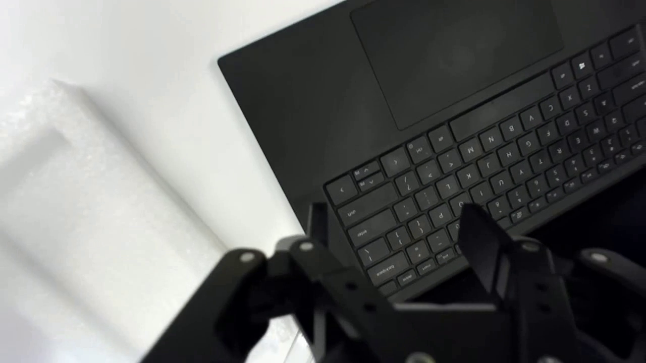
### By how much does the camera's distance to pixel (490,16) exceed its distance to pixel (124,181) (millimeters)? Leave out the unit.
37

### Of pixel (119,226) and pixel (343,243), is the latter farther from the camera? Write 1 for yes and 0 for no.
1

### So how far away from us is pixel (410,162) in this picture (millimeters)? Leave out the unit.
280

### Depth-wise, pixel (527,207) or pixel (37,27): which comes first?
pixel (37,27)

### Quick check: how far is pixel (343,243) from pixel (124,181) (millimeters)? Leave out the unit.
155

